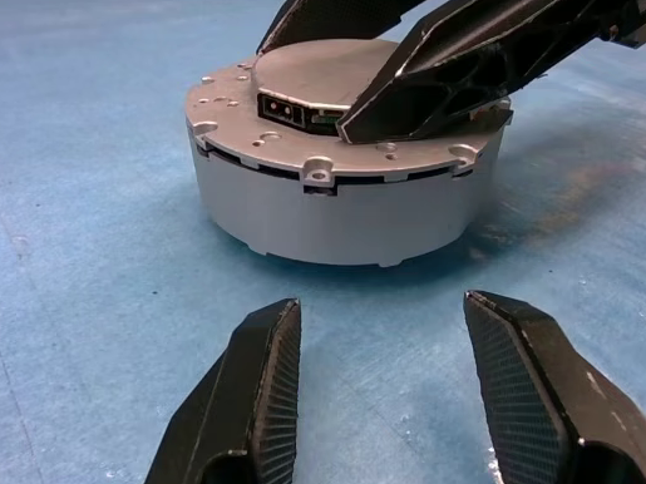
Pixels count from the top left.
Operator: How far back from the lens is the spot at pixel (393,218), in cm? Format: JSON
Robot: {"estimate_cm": 11.6}
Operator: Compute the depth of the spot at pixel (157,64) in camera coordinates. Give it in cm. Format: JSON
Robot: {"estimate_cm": 27.3}
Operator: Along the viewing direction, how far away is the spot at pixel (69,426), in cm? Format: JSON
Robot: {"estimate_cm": 9.8}
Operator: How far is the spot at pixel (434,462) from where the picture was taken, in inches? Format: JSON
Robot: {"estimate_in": 3.7}
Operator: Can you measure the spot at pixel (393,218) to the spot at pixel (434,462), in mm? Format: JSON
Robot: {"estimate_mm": 54}
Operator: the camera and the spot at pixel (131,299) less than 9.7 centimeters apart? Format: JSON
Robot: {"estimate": false}
